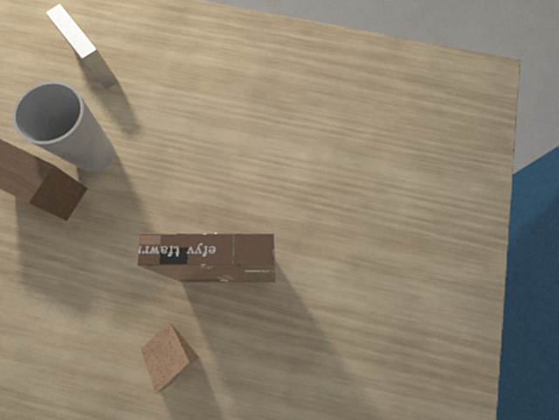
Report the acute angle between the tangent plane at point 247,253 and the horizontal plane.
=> About 0°
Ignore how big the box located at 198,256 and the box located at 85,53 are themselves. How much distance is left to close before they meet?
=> About 0.26 m
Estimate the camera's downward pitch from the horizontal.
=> About 74°
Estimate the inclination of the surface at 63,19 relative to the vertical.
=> About 90°
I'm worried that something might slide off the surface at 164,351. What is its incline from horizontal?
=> About 45°
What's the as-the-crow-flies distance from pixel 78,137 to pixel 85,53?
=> About 0.12 m
